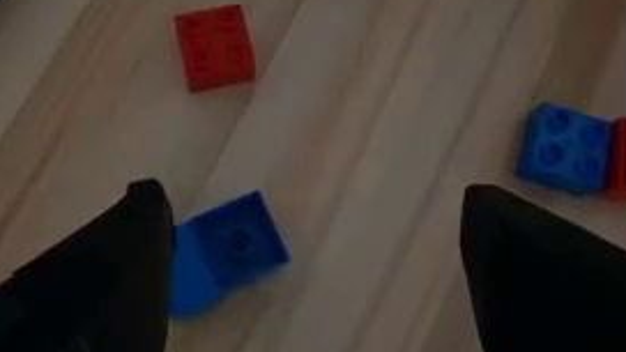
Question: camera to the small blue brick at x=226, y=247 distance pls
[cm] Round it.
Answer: 30 cm

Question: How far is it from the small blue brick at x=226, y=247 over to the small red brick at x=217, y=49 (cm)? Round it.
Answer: 9 cm

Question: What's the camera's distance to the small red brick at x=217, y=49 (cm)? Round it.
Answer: 34 cm

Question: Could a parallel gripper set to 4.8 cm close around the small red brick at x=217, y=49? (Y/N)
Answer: Y

